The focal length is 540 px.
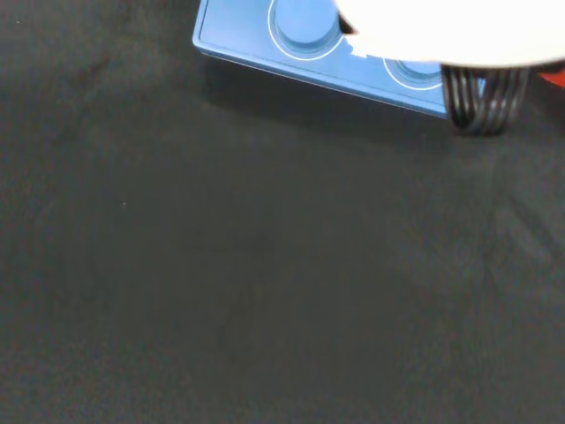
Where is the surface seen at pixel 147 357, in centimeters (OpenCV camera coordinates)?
(-6.7, 7.0, 26.4)

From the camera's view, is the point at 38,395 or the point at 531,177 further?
the point at 531,177

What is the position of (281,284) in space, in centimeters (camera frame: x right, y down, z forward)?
(-0.2, 3.7, 27.7)

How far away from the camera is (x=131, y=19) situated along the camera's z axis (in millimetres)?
322

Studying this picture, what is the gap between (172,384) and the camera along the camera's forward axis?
0.855ft

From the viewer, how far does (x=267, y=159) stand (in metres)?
0.30

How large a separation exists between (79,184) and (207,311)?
98mm

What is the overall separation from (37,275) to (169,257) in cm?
6.6

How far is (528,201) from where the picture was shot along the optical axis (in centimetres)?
29.4

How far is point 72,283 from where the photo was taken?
27.4cm

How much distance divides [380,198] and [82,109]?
173 mm

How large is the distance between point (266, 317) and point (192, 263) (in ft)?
0.16

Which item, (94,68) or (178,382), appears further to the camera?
(94,68)

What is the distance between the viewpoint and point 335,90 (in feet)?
1.02

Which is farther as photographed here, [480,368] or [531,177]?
[531,177]

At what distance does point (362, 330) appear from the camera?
271 mm

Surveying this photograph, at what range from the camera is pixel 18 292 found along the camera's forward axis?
0.892 feet

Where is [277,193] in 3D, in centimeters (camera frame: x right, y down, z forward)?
(-0.4, -1.1, 29.2)

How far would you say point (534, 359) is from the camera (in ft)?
0.88

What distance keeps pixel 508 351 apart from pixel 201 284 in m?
0.16

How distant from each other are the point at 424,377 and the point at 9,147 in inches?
9.77
